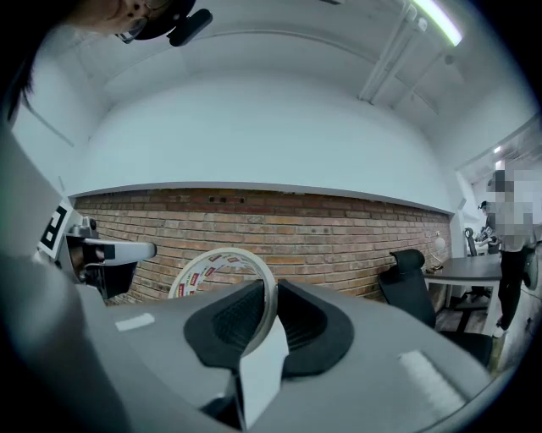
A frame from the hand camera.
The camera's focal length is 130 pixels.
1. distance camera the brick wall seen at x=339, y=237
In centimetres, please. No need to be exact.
81cm
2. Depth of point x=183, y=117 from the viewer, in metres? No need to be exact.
0.82m
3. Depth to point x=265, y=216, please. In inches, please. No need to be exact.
32in
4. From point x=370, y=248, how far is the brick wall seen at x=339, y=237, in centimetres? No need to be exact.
30cm
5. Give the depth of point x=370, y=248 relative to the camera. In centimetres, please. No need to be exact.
81cm
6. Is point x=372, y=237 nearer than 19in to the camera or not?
Nope
